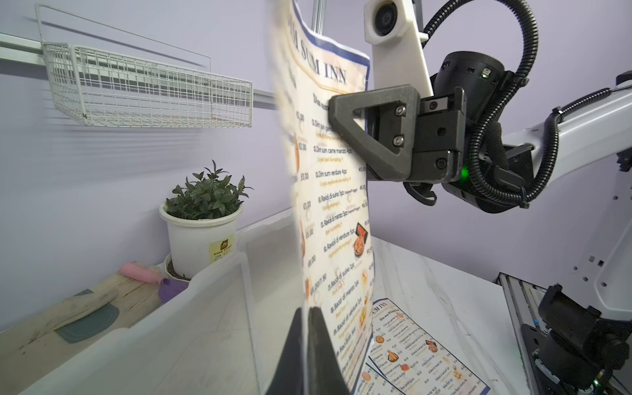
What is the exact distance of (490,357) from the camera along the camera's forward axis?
15.80 inches

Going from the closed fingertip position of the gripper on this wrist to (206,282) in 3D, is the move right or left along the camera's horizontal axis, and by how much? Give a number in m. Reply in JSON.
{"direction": "left", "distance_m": 0.090}

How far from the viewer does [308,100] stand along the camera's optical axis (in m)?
0.109

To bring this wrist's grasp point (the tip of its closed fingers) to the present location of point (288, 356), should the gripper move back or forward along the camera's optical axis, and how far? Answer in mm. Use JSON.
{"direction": "back", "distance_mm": 27}

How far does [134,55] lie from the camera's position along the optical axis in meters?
0.405

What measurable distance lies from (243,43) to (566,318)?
83.1 centimetres

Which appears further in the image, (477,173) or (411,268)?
(411,268)

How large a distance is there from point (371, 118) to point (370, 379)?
1.204ft

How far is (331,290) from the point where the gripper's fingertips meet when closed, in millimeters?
29

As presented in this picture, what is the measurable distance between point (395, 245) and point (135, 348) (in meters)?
0.713

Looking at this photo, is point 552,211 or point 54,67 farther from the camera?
point 552,211

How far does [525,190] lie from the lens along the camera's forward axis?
0.227 m

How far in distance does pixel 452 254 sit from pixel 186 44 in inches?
35.47

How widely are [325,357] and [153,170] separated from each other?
56.4cm

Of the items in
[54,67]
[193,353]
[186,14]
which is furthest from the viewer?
[186,14]

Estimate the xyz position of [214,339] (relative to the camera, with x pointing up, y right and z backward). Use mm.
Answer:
(-124, -88, -202)

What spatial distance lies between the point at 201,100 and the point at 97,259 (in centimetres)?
37.8

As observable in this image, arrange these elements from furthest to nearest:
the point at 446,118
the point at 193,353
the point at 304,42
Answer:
the point at 193,353 > the point at 446,118 > the point at 304,42

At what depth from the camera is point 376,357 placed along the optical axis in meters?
0.376

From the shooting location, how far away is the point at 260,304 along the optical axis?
26.2cm

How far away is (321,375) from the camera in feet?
0.201

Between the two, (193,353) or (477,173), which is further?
(477,173)

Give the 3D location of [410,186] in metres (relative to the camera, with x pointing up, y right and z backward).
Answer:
(0.007, 0.097, -0.216)

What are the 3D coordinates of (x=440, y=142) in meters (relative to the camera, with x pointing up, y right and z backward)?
(0.037, 0.097, -0.165)

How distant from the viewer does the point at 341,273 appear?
0.133 meters

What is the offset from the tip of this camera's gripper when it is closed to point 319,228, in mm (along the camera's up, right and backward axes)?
(34, 4, -19)

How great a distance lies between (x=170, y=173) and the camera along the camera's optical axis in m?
0.523
